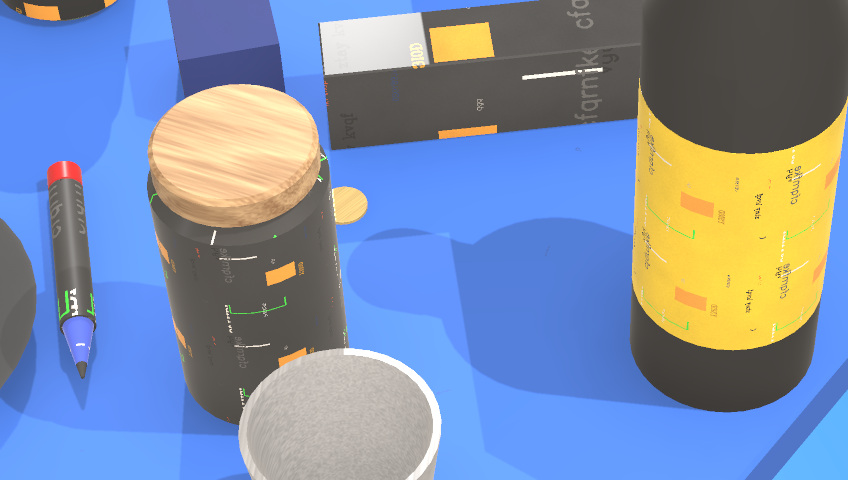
Relative to the camera, the marker at (72, 259) sits at a depth of 95.0 cm.
From the lens, the cube at (226, 44) is about 99.1 cm away.
Along the camera's viewing axis, the coin at (348, 205) is 98.2 cm out.
